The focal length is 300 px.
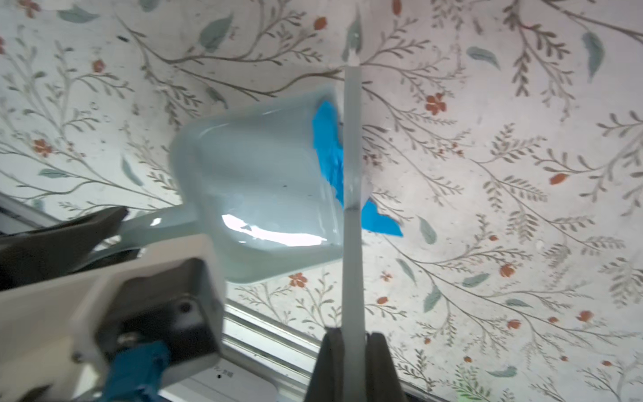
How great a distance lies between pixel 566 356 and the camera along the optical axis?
0.26m

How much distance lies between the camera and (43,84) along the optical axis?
0.829 feet

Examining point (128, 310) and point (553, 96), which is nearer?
point (128, 310)

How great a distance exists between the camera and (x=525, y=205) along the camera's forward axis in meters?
0.21

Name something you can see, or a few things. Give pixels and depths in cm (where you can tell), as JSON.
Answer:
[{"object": "blue paper scrap", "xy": [329, 137], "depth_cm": 21.5}, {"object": "thin pale sweeper blade", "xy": [352, 152]}]

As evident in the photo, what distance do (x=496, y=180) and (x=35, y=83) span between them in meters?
0.36

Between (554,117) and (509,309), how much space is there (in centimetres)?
15.7

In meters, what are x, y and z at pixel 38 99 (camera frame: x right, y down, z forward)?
(-0.221, -0.077, 0.259)

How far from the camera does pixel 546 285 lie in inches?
9.13

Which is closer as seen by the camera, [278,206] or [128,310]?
[128,310]

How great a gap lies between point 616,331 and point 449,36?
0.27 m

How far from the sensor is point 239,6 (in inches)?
7.68

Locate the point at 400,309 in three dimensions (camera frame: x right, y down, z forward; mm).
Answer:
(74, 92, 274)

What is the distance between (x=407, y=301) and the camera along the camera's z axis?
26.9 cm

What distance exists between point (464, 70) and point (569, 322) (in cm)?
22.5

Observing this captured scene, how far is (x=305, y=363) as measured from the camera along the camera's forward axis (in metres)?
0.33

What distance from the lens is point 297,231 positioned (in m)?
0.26

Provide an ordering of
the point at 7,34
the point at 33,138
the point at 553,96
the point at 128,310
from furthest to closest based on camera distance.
the point at 33,138, the point at 7,34, the point at 553,96, the point at 128,310
